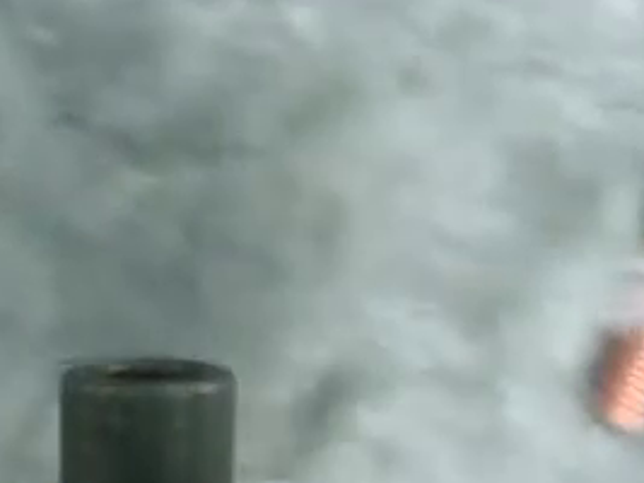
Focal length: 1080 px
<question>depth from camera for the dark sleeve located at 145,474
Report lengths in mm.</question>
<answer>roughly 108 mm</answer>
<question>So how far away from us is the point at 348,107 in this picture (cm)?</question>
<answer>roughly 17.7 cm</answer>
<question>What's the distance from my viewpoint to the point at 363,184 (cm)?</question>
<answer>roughly 17.5 cm</answer>
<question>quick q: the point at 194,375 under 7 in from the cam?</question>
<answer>yes</answer>
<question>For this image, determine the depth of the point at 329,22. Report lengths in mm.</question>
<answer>roughly 178 mm</answer>
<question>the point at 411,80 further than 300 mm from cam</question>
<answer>no</answer>
